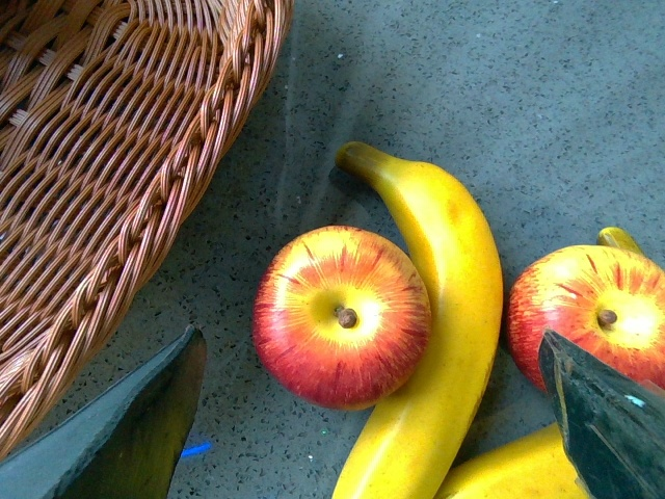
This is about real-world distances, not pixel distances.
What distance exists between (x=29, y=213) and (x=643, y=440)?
0.760 ft

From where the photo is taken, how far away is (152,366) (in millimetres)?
82

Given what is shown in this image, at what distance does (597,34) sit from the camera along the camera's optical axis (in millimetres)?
276

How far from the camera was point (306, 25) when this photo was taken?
25.0 cm

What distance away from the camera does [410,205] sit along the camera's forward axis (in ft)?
0.656

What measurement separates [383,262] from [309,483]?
0.117 m

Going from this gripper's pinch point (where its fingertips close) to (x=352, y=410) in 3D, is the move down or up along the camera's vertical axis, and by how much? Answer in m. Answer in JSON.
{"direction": "down", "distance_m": 0.037}

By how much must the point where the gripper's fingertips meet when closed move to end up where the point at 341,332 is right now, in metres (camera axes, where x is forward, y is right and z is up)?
(0.051, -0.005, -0.007)

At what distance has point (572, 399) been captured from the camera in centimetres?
8.7

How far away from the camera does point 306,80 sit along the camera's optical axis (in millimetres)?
242

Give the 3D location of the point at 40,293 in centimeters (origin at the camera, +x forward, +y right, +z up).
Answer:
(18.4, -13.1, -1.7)

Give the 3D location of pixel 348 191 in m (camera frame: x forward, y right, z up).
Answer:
(0.231, 0.009, 0.035)

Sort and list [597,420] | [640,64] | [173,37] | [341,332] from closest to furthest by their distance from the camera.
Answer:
[597,420] < [341,332] < [173,37] < [640,64]

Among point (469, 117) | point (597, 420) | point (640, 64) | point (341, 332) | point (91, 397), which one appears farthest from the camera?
point (640, 64)

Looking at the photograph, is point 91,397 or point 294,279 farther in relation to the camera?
point 91,397

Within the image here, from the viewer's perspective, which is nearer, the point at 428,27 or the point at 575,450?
the point at 575,450

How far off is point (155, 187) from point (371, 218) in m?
0.121

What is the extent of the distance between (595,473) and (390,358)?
0.244ft

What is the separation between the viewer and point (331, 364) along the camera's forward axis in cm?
14.6

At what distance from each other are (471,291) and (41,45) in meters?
0.238

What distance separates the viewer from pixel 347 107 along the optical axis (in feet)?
0.794

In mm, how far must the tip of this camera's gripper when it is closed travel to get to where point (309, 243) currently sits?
66

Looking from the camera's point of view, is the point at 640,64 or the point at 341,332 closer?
the point at 341,332

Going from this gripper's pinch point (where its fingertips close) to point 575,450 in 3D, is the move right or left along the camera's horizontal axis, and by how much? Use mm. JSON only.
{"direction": "right", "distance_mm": 42}

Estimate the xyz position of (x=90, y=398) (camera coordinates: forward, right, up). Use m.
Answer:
(0.191, -0.112, -0.067)

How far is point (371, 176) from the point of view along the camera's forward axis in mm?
213

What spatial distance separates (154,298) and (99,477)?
15.2cm
